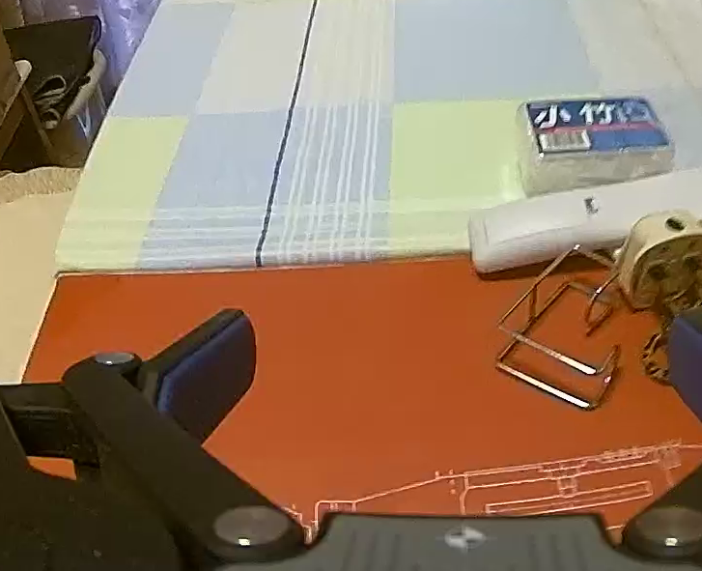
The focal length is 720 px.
Q1. Compute the norm of the vector from the spot at (232, 521) to the spot at (177, 104). [millimeters]
A1. about 481 mm

Q2. What's the length of the vector from the spot at (689, 463) to the spot at (98, 209) (millimeters)?
A2. about 368 mm

Q3. What's the distance from my viewpoint to the spot at (98, 209) (millimeters)?
A3. about 445 mm

Q4. Give me the range from the camera to the spot at (232, 521). [millimeters]
A4. about 69 mm

Q5. Please give distance of the spot at (539, 222) from the spot at (666, 199). [millimeters]
A5. about 70 mm

